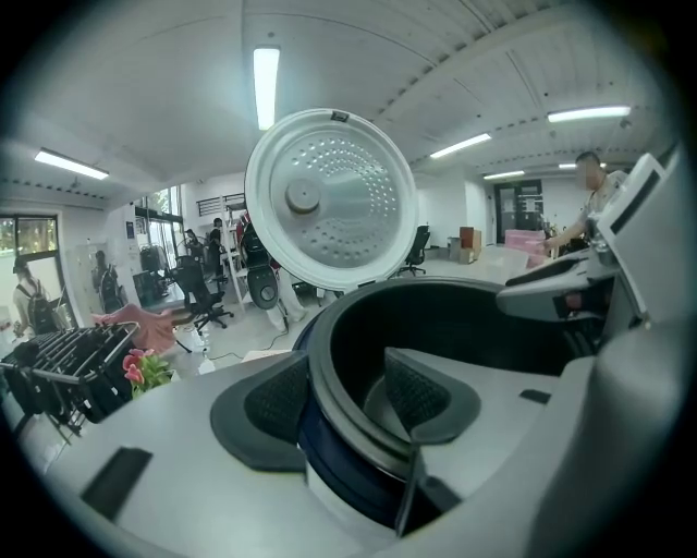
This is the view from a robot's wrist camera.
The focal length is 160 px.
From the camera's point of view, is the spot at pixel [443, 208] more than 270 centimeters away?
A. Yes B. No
A
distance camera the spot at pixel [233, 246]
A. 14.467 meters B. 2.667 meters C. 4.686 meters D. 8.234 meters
B
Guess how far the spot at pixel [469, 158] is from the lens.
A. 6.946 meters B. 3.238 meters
B
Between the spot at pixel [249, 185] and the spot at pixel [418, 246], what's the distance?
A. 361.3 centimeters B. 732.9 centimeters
A
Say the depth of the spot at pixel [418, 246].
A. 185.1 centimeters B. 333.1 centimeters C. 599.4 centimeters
B
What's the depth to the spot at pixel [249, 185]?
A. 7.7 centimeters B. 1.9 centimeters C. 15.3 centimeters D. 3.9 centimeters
C
